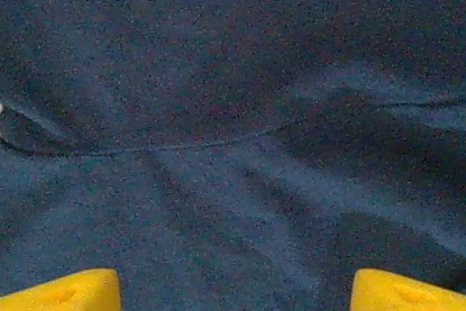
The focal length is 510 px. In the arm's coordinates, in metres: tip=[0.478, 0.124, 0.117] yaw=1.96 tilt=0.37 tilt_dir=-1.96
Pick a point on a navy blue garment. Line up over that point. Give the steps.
Navy blue garment: at (251, 21)
Spot straight below the gripper: (306, 152)
Error right in the image ≈ -0.021 m
Error up in the image ≈ 0.045 m
Image right, in the arm's axes = (cos(yaw), sin(yaw)) = (cos(1.96), sin(1.96)) = (-0.379, 0.925)
Image up, in the arm's axes = (-sin(yaw), cos(yaw)) = (-0.925, -0.379)
Move = error right × image right + error up × image up = -0.021 × (-0.379, 0.925) + 0.045 × (-0.925, -0.379) = (-0.034, -0.036) m
Goal = tip + move = (0.478, 0.124) + (-0.034, -0.036) = (0.444, 0.088) m
Distance to move = √((-0.034)² + (-0.036)²) = 0.050 m
Lined up before the move (within 0.02 m)? 0.050 ≥ 0.02, so no
